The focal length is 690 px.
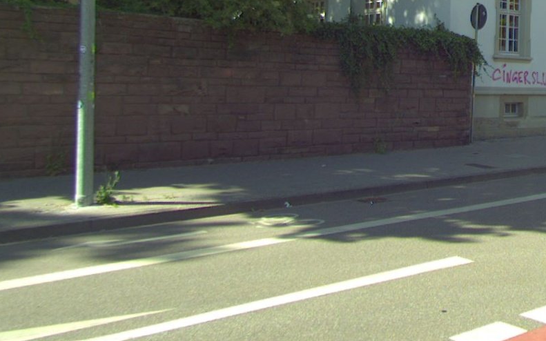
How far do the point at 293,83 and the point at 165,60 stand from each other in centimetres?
242

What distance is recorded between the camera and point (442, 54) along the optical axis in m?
14.4

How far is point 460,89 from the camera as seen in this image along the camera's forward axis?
14876 mm

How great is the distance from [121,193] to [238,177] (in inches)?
74.1

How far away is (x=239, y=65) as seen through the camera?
12067mm

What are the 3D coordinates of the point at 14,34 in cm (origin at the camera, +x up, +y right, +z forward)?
(184, -348, 1029)

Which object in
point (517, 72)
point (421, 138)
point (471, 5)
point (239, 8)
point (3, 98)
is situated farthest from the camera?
point (517, 72)

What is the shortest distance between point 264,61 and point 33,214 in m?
5.25

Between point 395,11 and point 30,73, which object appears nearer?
point 30,73

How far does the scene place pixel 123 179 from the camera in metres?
10.4

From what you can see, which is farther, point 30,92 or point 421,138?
point 421,138

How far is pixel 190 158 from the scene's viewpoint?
11875 mm

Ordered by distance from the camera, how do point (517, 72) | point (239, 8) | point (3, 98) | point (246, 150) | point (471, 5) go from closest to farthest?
point (3, 98), point (239, 8), point (246, 150), point (471, 5), point (517, 72)

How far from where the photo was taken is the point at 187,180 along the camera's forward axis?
10.3 m

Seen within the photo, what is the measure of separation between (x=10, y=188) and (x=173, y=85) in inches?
114

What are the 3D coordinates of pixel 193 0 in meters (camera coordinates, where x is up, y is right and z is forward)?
(2.65, -1.25, 11.34)

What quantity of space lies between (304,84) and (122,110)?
3.32 metres

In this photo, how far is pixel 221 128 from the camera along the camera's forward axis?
39.5 ft

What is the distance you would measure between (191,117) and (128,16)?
1833 millimetres

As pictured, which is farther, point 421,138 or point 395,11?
point 395,11

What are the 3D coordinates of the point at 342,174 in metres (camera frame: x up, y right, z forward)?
(-0.07, 1.10, 10.79)

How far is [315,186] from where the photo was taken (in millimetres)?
9921

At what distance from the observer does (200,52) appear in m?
11.7
